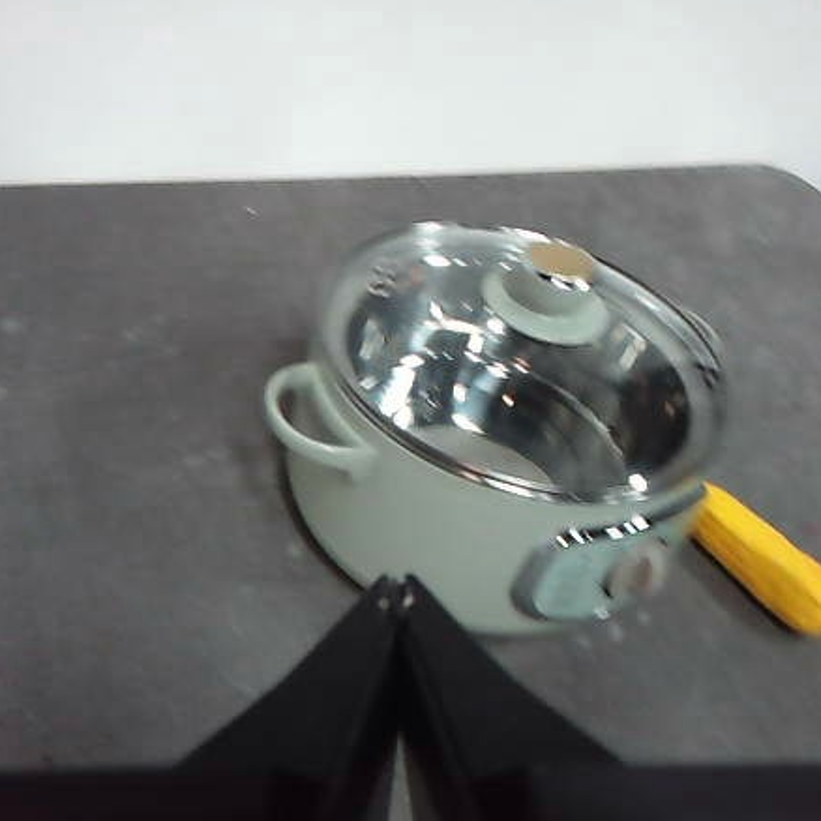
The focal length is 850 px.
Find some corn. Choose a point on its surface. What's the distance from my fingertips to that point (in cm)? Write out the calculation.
Where the fingertips would meet: at (395, 604), depth ~ 13.3 cm
Corn: at (769, 559), depth ~ 53.8 cm
Forward = object depth - fingertip depth = 53.8 - 13.3 = 40.5 cm
Right of the fingertips ~ 23.5 cm
Down from the fingertips ~ 5.3 cm
Straight-line distance = sqrt(forward**2 + right**2 + down**2) = sqrt(40.5**2 + 23.5**2 + 5.3**2) = 47.1 cm
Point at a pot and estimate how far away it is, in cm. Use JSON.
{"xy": [507, 450], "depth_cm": 59.9}
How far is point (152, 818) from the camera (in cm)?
5.3
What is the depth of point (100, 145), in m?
0.752
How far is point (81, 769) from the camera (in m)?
0.401
